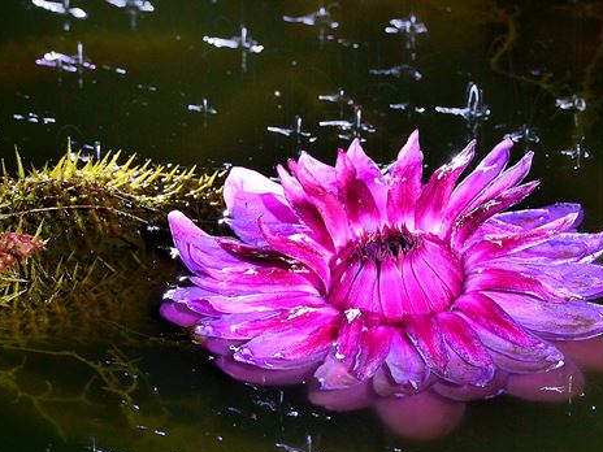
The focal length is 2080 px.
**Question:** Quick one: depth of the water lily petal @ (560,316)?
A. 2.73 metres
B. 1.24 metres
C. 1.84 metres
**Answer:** B.

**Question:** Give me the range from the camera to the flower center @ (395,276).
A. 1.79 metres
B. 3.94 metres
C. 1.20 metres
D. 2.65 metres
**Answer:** C.

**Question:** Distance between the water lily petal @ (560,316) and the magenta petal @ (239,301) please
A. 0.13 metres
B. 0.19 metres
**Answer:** B.

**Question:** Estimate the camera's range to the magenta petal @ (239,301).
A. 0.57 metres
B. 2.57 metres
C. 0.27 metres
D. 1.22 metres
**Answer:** D.

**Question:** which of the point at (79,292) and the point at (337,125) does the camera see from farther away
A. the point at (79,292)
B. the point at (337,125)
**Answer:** B.

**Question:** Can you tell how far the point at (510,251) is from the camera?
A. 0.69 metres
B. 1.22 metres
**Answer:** B.

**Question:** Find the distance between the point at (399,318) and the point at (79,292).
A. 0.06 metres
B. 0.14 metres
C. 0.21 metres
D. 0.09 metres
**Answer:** C.

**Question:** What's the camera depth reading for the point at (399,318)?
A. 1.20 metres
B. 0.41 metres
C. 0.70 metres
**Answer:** A.

